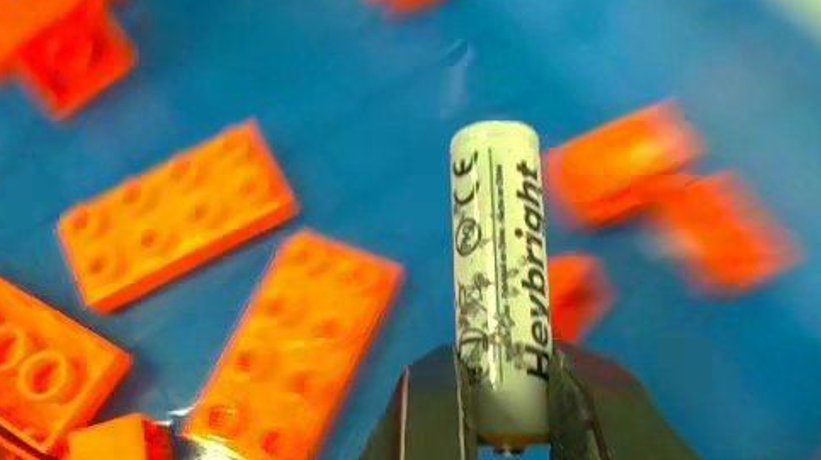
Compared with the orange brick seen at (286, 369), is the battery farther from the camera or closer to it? closer
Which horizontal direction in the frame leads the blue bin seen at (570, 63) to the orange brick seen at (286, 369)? left
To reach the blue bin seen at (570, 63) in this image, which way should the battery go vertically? up
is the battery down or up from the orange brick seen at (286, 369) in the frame up
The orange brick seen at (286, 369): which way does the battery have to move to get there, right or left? left
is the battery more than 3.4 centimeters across no
